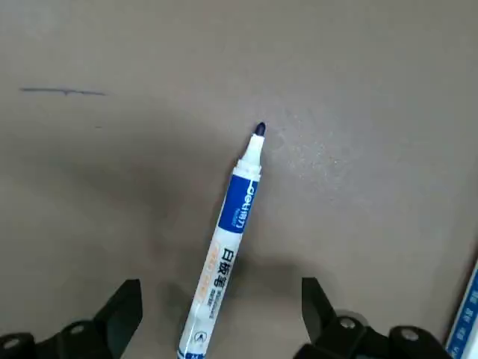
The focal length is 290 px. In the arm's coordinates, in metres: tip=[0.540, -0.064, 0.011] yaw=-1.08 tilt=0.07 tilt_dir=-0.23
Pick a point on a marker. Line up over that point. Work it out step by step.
Marker: pixel (214, 277)
Where the gripper would land: (224, 282)
Gap right in the image ≈ -0.005 m
Gap up in the image ≈ 0.005 m
Image right, in the arm's axes = (cos(yaw), sin(yaw)) = (cos(-1.08), sin(-1.08)) = (0.471, -0.882)
Image up, in the arm's axes = (-sin(yaw), cos(yaw)) = (0.882, 0.471)
Move = gap right * image right + gap up * image up = -0.005 * (0.471, -0.882) + 0.005 * (0.882, 0.471) = (0.002, 0.007) m
Goal = tip + move = (0.540, -0.064) + (0.002, 0.007) = (0.542, -0.057) m
Length of the move = sqrt(0.002^2 + 0.007^2) = 0.007 m
Lined up before the move (within 0.02 m)? 0.007 < 0.02, so yes
